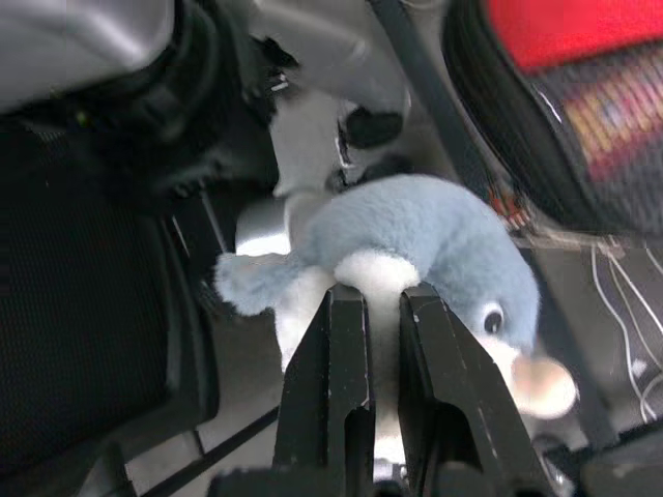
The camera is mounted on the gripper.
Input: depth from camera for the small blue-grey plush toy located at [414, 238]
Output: Estimated at 10.3 centimetres.
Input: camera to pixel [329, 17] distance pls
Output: Somewhere near 32.6 centimetres.
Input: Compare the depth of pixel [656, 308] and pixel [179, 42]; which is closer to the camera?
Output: Pixel [179, 42], I think.
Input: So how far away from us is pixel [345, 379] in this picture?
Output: Looks like 6.6 centimetres.
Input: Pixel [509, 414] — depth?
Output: The depth is 6.3 centimetres.
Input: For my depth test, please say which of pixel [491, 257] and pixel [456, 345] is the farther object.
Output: Probably pixel [491, 257].
